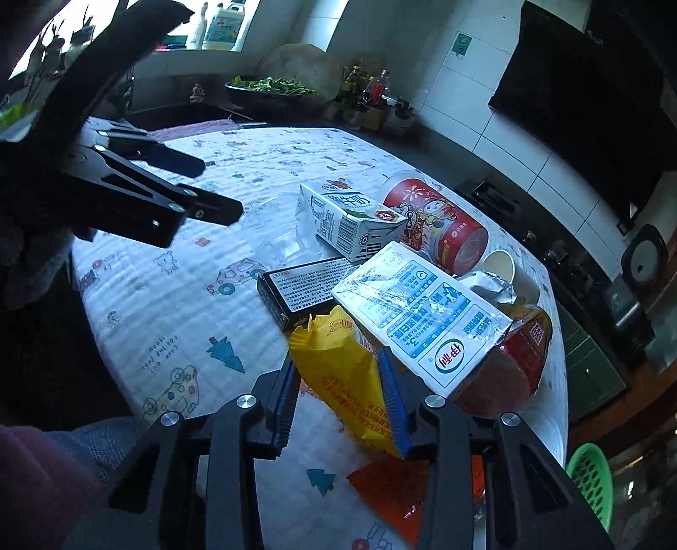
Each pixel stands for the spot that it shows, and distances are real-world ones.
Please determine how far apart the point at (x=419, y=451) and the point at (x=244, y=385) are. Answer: The straight-line distance between the point at (x=419, y=451) and the point at (x=244, y=385) is 11.8 centimetres.
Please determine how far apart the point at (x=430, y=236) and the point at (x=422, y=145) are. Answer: The straight-line distance between the point at (x=430, y=236) and the point at (x=422, y=145) is 113.0 centimetres.
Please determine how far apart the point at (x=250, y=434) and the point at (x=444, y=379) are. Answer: The straight-line distance between the point at (x=250, y=434) and the point at (x=444, y=379) is 9.8 centimetres.
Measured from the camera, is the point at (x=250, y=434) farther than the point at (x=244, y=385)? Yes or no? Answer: No
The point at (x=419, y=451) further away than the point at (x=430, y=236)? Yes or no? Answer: No
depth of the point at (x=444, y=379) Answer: From the lens, the point at (x=444, y=379) is about 12.1 centimetres away.
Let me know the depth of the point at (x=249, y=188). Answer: The point at (x=249, y=188) appears at a camera distance of 30.9 centimetres.
